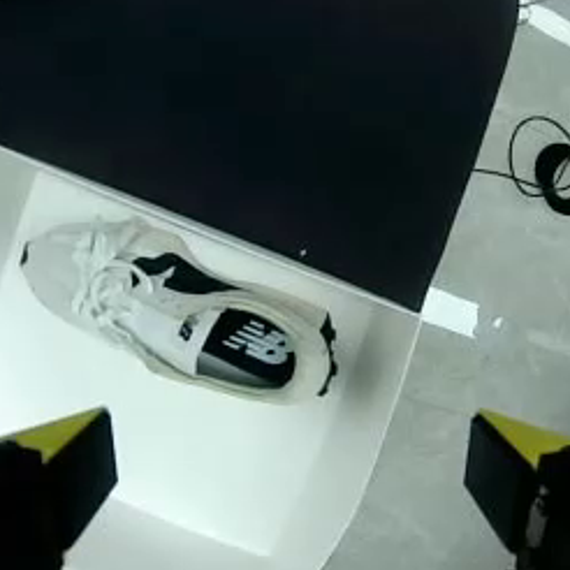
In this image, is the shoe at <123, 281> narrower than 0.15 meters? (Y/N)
Y.
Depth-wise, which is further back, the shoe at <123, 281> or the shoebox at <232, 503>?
shoebox
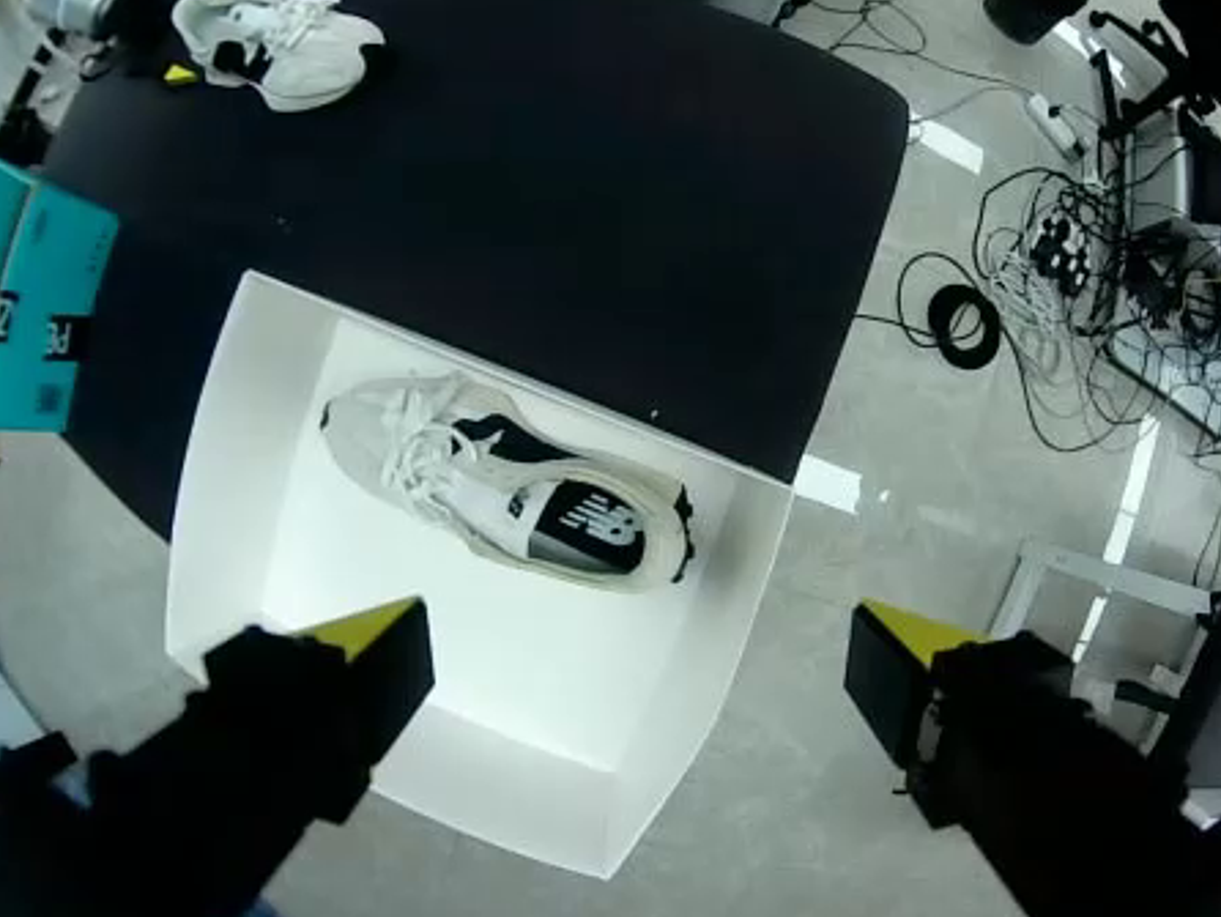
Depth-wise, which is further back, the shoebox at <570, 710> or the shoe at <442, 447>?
shoebox
